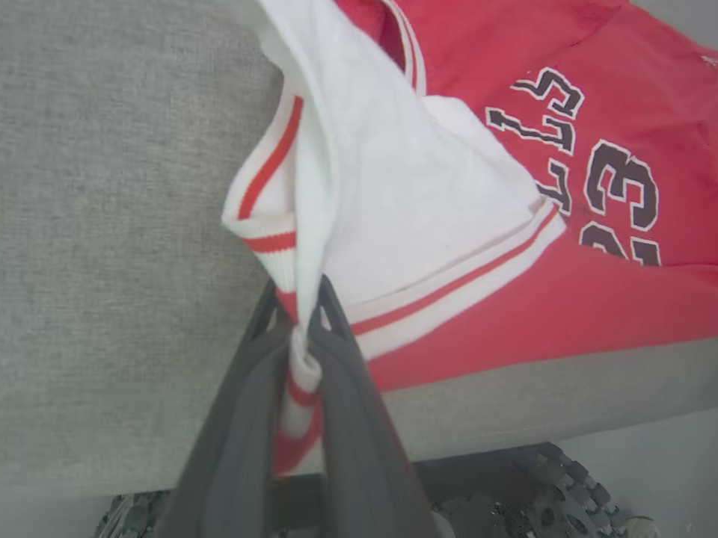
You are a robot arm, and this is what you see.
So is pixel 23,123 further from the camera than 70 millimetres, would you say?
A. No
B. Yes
B
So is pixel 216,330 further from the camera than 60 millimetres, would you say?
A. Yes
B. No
A
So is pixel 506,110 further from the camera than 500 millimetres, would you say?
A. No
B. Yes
A
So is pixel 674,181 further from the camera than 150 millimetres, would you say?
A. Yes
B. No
A
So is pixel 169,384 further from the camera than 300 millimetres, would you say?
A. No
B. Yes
A
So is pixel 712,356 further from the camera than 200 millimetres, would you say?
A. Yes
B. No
A
